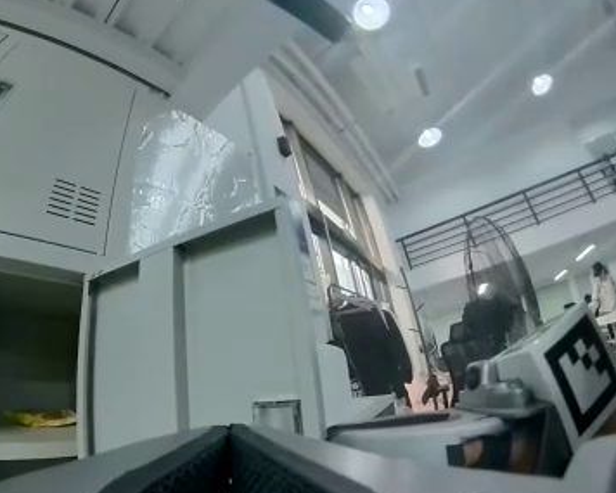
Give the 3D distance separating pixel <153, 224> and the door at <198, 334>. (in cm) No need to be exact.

35

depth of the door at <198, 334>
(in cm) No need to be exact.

19

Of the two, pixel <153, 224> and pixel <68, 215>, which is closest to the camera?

pixel <68, 215>

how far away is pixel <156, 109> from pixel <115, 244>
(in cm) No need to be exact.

49

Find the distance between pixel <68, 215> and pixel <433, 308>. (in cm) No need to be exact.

598

